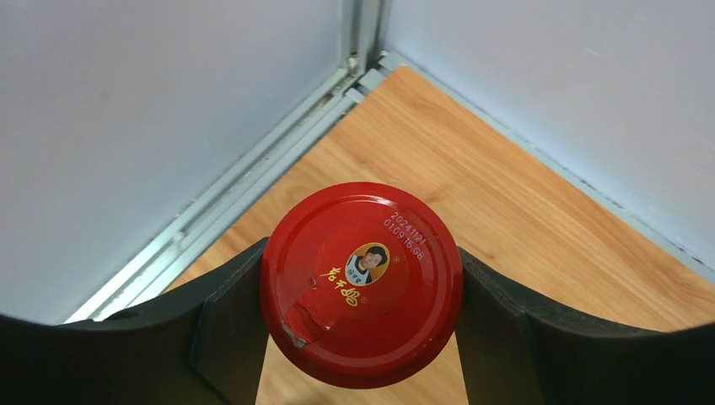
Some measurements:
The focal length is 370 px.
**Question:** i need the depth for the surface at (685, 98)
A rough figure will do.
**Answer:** approximately 8 inches

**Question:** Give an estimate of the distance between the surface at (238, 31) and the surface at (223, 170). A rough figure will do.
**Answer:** approximately 5 inches

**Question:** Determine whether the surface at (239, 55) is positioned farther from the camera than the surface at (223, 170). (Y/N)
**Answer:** N

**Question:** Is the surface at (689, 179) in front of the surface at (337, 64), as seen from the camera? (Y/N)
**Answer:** Y

